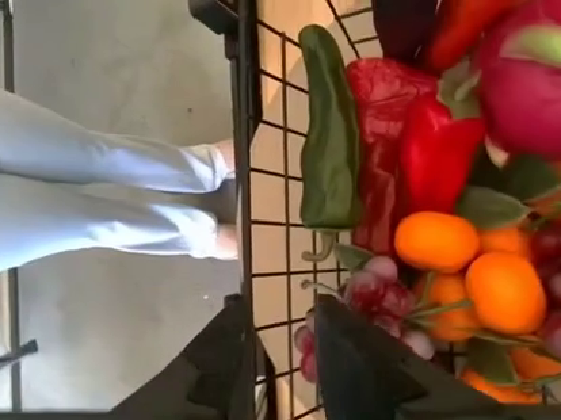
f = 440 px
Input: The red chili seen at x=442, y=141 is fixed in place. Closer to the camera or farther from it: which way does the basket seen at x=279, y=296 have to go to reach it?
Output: closer
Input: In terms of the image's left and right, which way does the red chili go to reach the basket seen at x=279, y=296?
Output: left
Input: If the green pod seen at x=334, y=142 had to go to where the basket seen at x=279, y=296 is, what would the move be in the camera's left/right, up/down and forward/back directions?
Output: left: 2.1 cm, down: 9.9 cm, forward: 10.0 cm
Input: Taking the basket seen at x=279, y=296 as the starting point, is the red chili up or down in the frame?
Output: up
